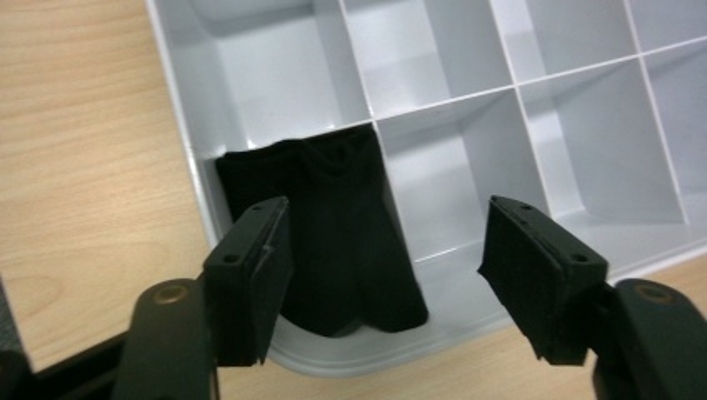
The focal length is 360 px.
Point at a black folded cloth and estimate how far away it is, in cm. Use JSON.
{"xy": [334, 225], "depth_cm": 13.4}
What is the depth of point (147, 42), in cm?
17.6
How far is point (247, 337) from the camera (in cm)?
7.0
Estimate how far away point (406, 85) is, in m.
0.196
